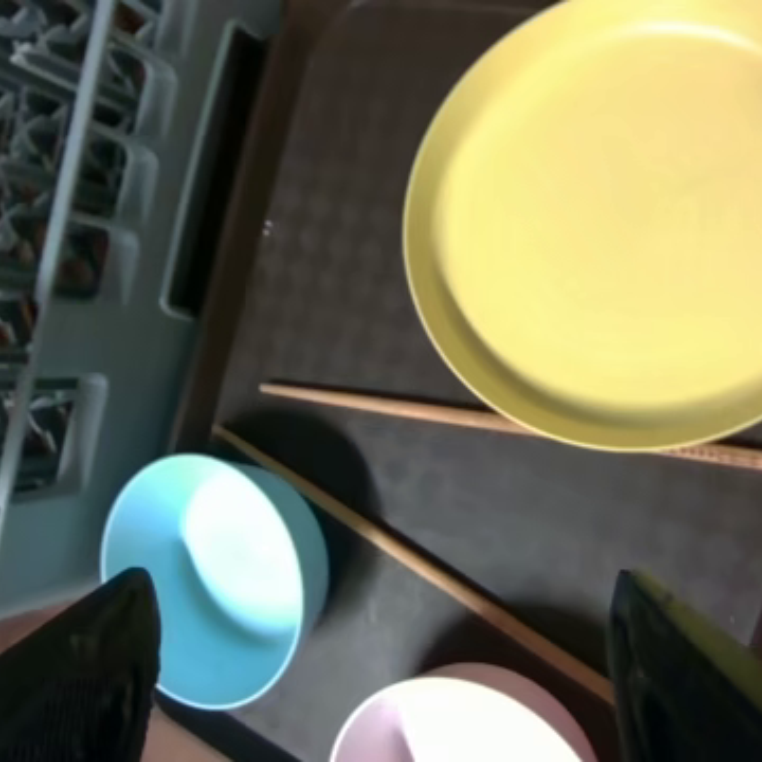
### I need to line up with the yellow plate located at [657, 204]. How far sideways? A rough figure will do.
right: 0.11 meters

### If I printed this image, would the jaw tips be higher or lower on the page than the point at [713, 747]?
higher

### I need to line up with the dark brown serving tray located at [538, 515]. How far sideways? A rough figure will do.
right: 0.07 meters

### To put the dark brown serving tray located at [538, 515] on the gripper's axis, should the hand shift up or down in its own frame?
down

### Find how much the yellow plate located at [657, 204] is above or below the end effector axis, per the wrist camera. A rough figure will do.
up: 0.02 meters

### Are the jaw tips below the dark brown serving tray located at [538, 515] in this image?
yes

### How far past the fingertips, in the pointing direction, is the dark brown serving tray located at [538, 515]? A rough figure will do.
approximately 0.18 meters

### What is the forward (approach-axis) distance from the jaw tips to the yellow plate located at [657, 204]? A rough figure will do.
approximately 0.21 meters

